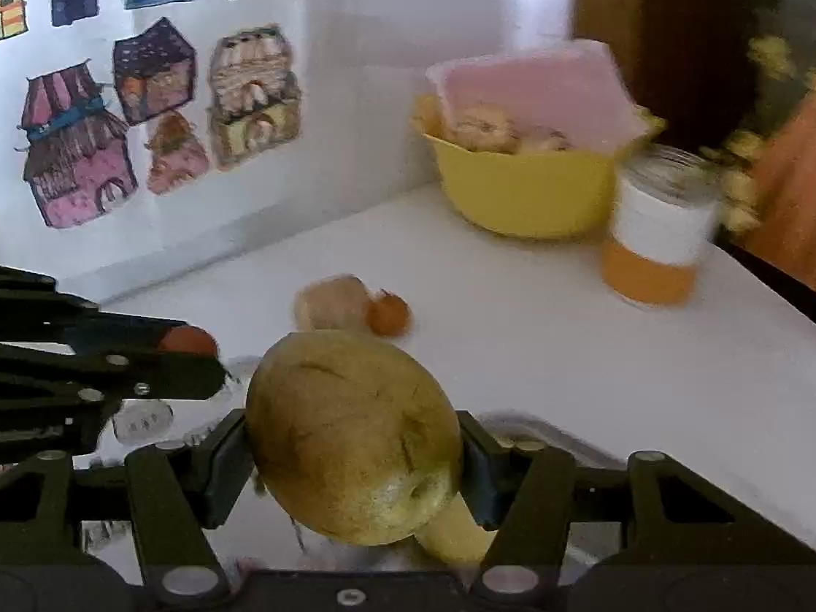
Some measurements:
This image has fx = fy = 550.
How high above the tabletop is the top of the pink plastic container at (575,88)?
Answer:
Approx. 153 mm
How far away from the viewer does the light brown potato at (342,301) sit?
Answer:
Approx. 334 mm
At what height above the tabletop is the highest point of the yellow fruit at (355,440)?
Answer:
Approx. 159 mm
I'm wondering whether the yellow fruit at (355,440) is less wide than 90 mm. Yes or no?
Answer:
Yes
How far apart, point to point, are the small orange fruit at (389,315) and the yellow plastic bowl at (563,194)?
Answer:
Approx. 166 mm
